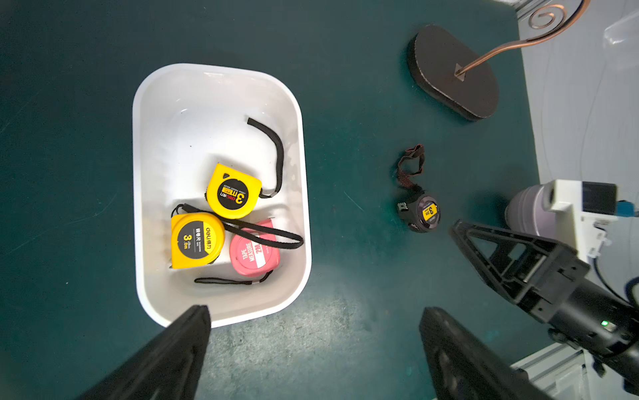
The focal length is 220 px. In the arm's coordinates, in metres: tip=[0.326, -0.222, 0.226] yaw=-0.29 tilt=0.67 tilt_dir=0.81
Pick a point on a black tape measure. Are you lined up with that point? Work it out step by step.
Black tape measure: at (420, 213)
Where the gripper would land, going straight down: (263, 257)
Error right in the picture ≈ 0.233 m
Error up in the picture ≈ 0.053 m
Picture right, in the arm's axes = (cos(yaw), sin(yaw)) = (cos(-0.29), sin(-0.29)) = (0.958, -0.286)
Picture up, in the arm's axes = (-sin(yaw), cos(yaw)) = (0.286, 0.958)
Move = error right × picture right + error up × picture up = 0.233 × (0.958, -0.286) + 0.053 × (0.286, 0.958) = (0.238, -0.016) m
New position = tip + move = (0.326, -0.222) + (0.238, -0.016) = (0.564, -0.238) m
Length of the move = √(0.238² + (-0.016)²) = 0.239 m
Lined up (within 0.02 m)? 0.239 ≥ 0.02, so no
